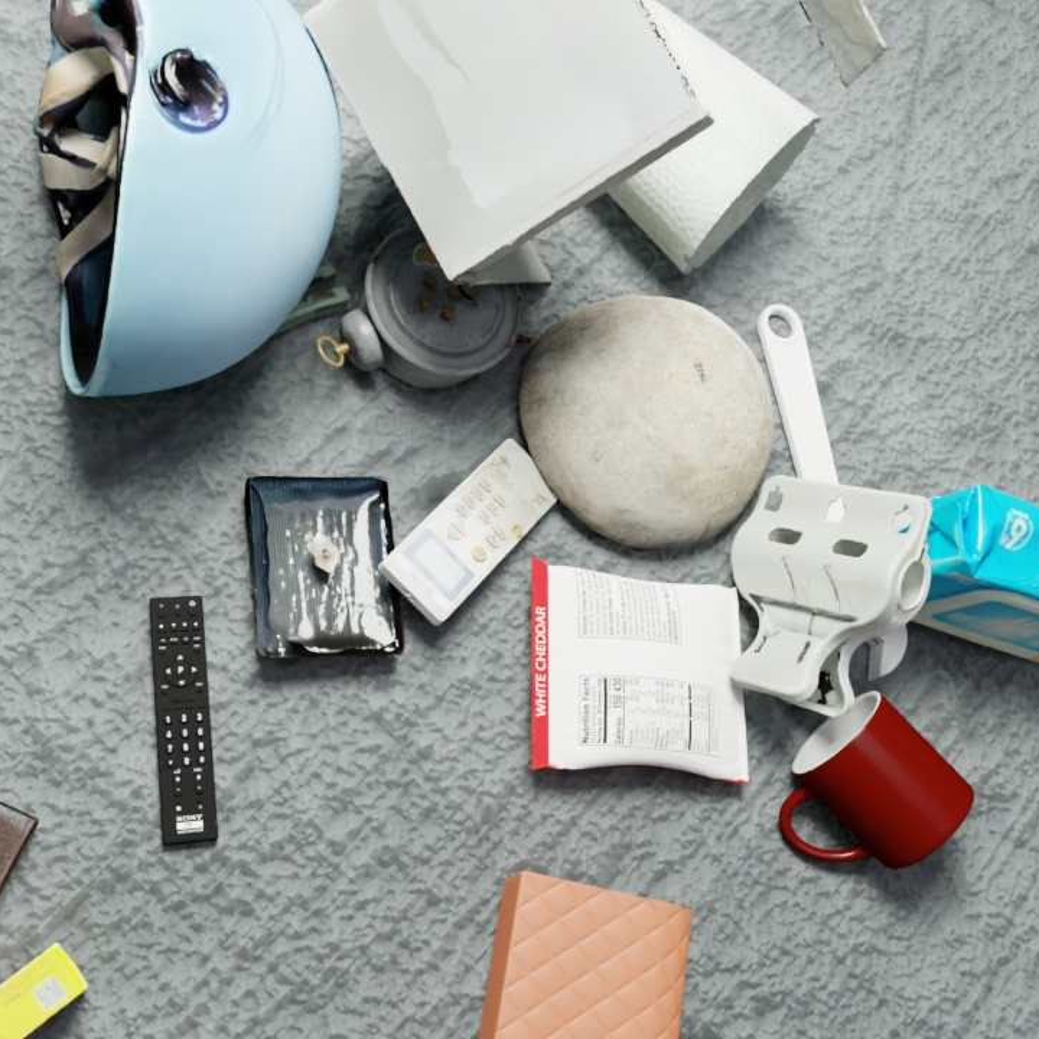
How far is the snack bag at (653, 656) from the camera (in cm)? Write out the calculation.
Edges: (535, 558), (746, 782)
Real size ≈ 19.0 cm
Apparent size = √((746 - 535)² + (782 - 558)²) = 308 px
Focal length ≈ 1320 px
Distance from the camera = focal length · real size / apparent size = 1320 · 19.0 / 308 = 81.4 cm
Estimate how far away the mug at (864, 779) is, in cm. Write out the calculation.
Edges: (794, 851), (918, 732)
Real size ≈ 10.7 cm
Apparent size = √((918 - 794)² + (851 - 732)²) = 172 px
Distance from the camera = focal length · real size / apparent size = 1320 · 10.7 / 172 = 82.1 cm
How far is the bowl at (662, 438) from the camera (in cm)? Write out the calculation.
Edges: (519, 420), (776, 420)
Real size ≈ 16.5 cm
Apparent size = 776 - 519 = 257 px
Distance from the camera = focal length · real size / apparent size = 1320 · 16.5 / 257 = 84.7 cm
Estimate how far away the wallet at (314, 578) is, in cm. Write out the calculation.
Edges: (323, 477), (323, 655)
Real size ≈ 10.6 cm
Apparent size = 655 - 477 = 178 px
Distance from the camera = focal length · real size / apparent size = 1320 · 10.6 / 178 = 78.6 cm
